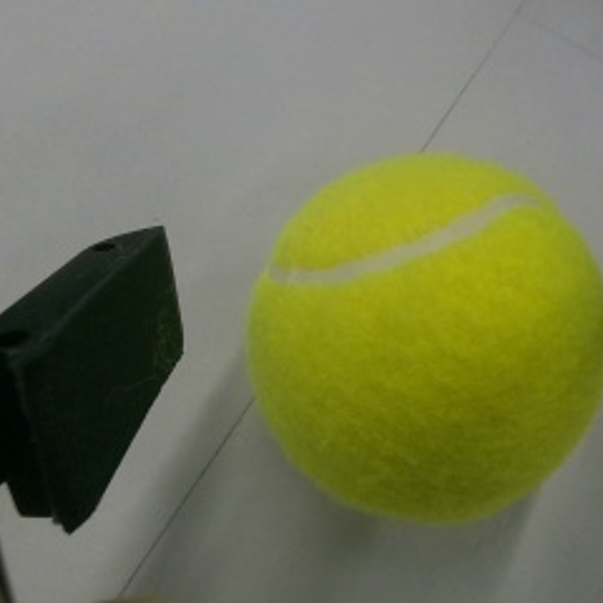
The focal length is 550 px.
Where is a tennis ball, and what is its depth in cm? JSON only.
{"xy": [430, 337], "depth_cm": 7.3}
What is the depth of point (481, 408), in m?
0.07
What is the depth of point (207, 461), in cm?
12.1
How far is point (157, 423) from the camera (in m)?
0.12
